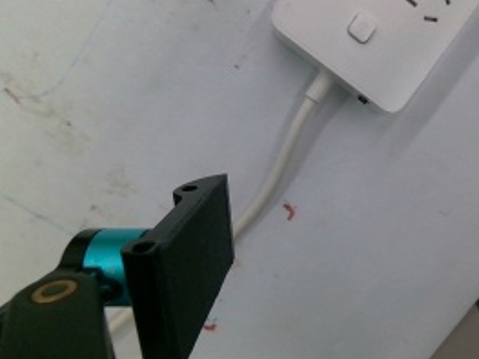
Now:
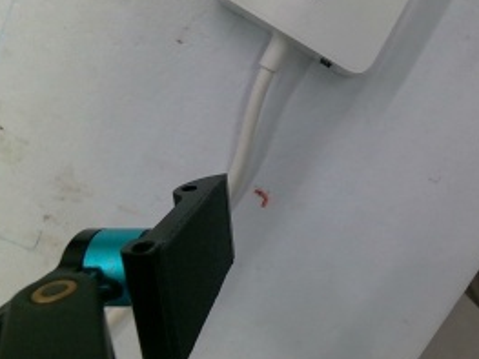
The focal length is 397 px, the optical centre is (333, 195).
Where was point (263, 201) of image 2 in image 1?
[289, 215]
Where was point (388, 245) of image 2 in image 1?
[398, 267]
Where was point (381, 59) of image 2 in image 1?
[410, 101]
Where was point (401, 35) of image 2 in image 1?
[429, 83]
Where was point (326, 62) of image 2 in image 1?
[363, 99]
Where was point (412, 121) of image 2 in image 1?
[431, 158]
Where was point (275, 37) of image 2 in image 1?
[322, 72]
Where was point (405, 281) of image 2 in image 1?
[409, 303]
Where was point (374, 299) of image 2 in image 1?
[378, 317]
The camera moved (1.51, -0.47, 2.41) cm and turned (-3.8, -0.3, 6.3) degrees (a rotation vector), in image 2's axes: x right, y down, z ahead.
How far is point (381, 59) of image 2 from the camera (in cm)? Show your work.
Same point in image 1: (410, 101)
Lens distortion: small
Without the rotation = (410, 101) rotated by (3.8, 0.3, -6.3) degrees = (401, 64)
Disparity in x = 401 - 381 = 20 px
Pixels from centre = 401 - 333 = 68 px
Depth = (focal length * move right - pixels from centre * move ahead) / disparity = (397 * 1.51 - 68 * 2.41) / 20 = (599.47 - 163.88) / 20 = 435.59 / 20 = 21.8 cm
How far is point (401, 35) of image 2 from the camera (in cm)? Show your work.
Same point in image 1: (429, 83)
Lens distortion: small
Without the rotation = (429, 83) rotated by (3.8, 0.3, -6.3) degrees = (419, 44)
Disparity in x = 419 - 401 = 18 px
Pixels from centre = 419 - 333 = 86 px
Depth = (focal length * move right - pixels from centre * move ahead) / disparity = (397 * 1.51 - 86 * 2.41) / 18 = (599.47 - 207.26) / 18 = 392.21 / 18 = 21.8 cm
